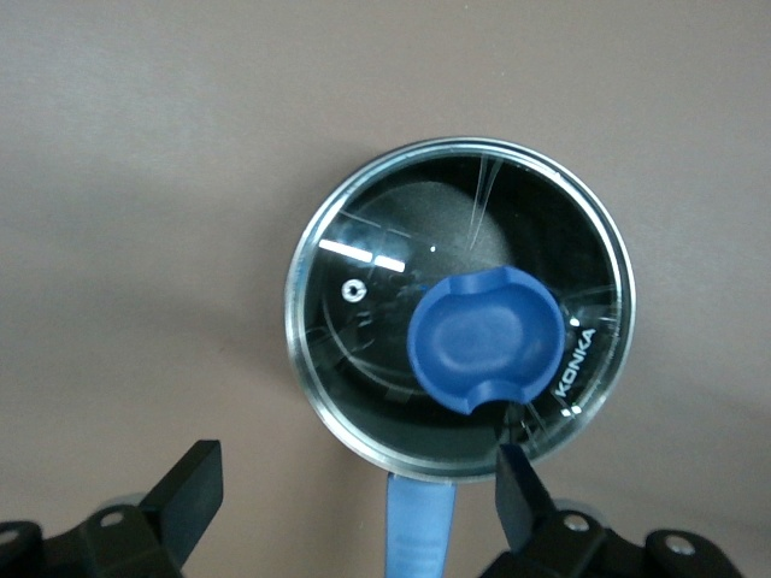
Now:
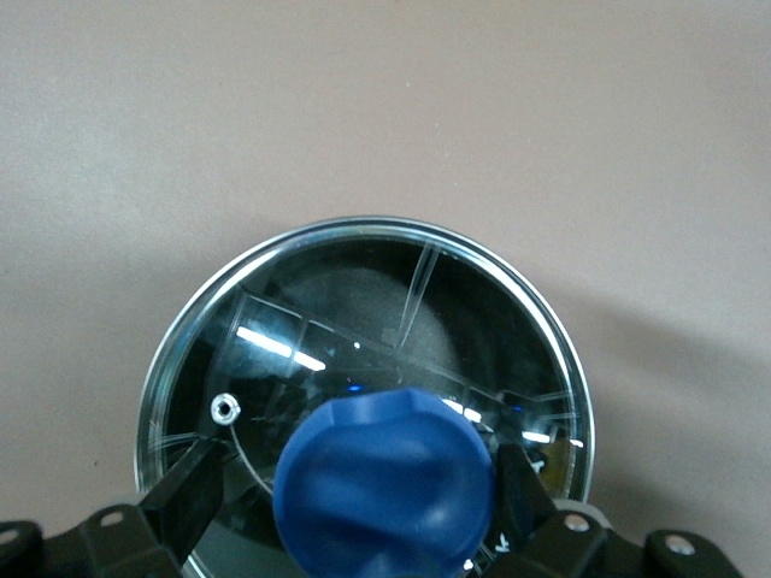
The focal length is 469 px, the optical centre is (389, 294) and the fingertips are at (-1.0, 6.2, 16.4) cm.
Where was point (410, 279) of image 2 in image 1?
[474, 190]
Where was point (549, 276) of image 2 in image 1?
[593, 182]
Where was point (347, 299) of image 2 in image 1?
[421, 210]
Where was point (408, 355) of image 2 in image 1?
[474, 255]
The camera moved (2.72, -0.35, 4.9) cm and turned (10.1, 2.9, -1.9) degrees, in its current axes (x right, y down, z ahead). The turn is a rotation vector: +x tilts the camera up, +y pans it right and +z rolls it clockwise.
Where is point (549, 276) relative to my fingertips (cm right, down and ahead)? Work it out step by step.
In image 1: (593, 182)
Lens distortion: small, but the parallax is too slight for a reliable depth
Estimated depth ≈ 27.0 cm
Right of the camera = (x - centre x) * depth / focal length = (549 - 389) * 27.0 / 469 = 9.2 cm
Down from the camera = (y - centre y) * depth / focal length = (276 - 294) * 27.0 / 469 = -1.0 cm
From the fingertips = (right, down, depth) - fingertips = (9.2, -1.0, 27.0) - (-1.0, 6.2, 16.4) = (10.2, -7.2, 10.6) cm
Between the fingers? no
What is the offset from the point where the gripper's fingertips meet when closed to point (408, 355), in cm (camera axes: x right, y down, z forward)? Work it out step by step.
In image 1: (474, 255)
Lens distortion: small
With the camera's turn undone = (474, 255) rotated by (-10.1, -2.9, 1.9) degrees = (450, 340)
Disparity in x = 450 - 408 = 42 px
Pixels from centre = 450 - 389 = 61 px
Depth = (focal length * move right - pixels from centre * move ahead) / disparity = (469 * 2.72 - 61 * 4.9) / 42 = (1275.68 - 298.9) / 42 = 976.78 / 42 = 23.3 cm
Right of the camera = (x - centre x) * depth / focal length = (408 - 389) * 23.3 / 469 = 0.9 cm
Down from the camera = (y - centre y) * depth / focal length = (355 - 294) * 23.3 / 469 = 3.0 cm
From the fingertips = (right, down, depth) - fingertips = (0.9, 3.0, 23.3) - (-1.0, 6.2, 16.4) = (1.9, -3.2, 6.9) cm
Between the fingers? no
